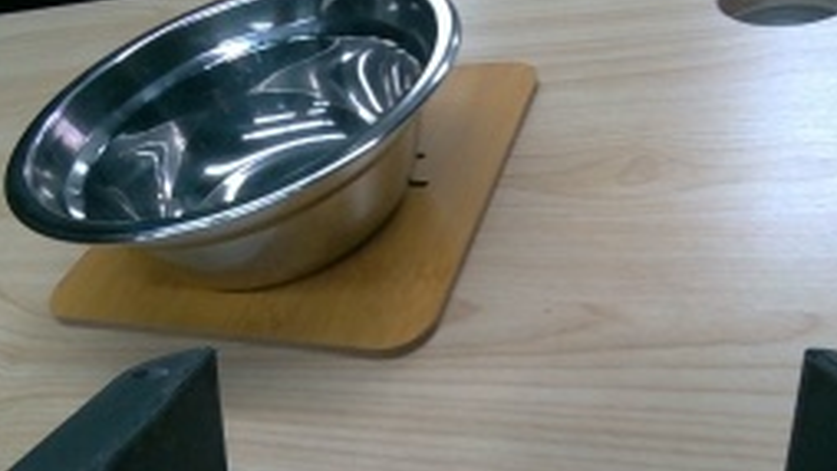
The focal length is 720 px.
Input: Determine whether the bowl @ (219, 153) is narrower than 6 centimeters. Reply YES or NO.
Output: NO
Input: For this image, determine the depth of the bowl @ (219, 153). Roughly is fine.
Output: roughly 25 centimeters
